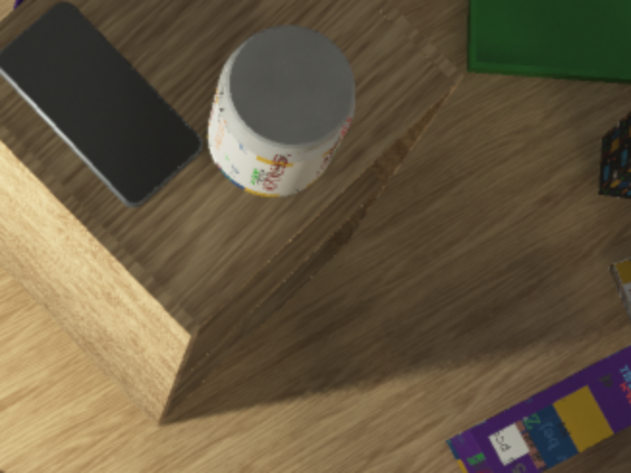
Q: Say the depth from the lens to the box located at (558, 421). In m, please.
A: around 1.46 m
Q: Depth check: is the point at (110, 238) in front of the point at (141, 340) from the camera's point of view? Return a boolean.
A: true
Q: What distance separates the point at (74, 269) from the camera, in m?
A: around 1.17 m
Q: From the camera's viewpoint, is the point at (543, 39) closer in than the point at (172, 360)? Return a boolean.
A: false
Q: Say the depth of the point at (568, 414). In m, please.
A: around 1.47 m
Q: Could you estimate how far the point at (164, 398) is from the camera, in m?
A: around 1.31 m
